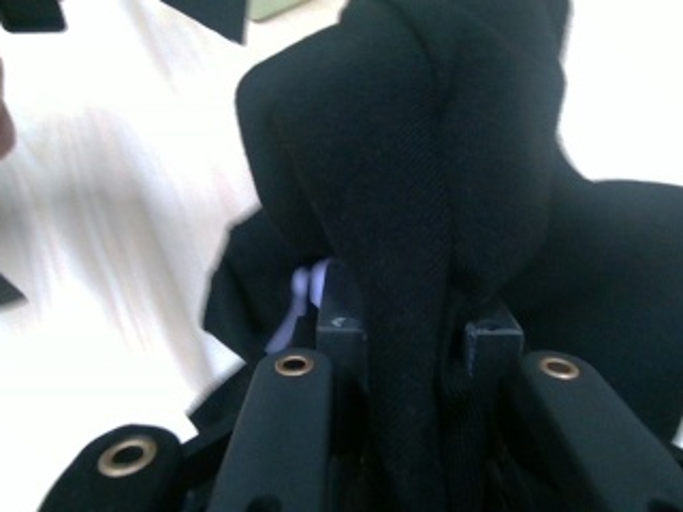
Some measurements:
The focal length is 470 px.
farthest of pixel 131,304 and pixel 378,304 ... pixel 131,304
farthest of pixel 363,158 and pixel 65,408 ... pixel 65,408
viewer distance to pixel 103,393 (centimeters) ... 18.1
